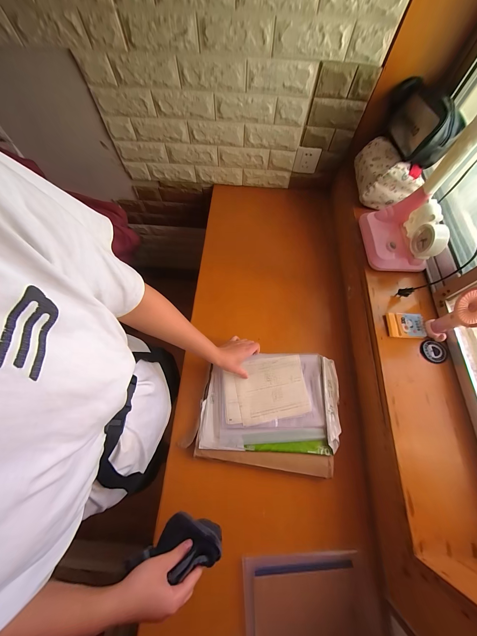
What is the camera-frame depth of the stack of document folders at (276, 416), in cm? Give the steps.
Edges: (198, 428), (340, 428)
True size parallel to the image plane ≈ 36.6 cm
Apparent size = 340 − 198 = 142 px
Focal length ≈ 230 px
Distance from the camera = focal length × true size / apparent size = 230 × 36.6 / 142 = 59.3 cm
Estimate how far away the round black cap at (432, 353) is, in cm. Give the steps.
Edges: (419, 351), (447, 351)
True size parallel to the image plane ≈ 6.7 cm
Apparent size = 447 − 419 = 28 px
Distance from the camera = focal length × true size / apparent size = 230 × 6.7 / 28 = 55.0 cm
